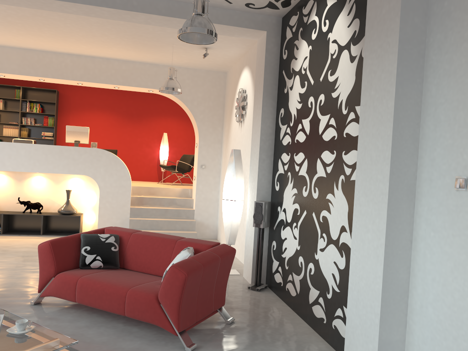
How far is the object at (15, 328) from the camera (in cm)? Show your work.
Edges: (7, 328), (33, 328)
Real size ≈ 18.0 cm
Size in the image = 33 − 7 = 26 px
Focal length ≈ 410 px
Depth = focal length × real size / size in the image = 410 × 18.0 / 26 = 283.8 cm
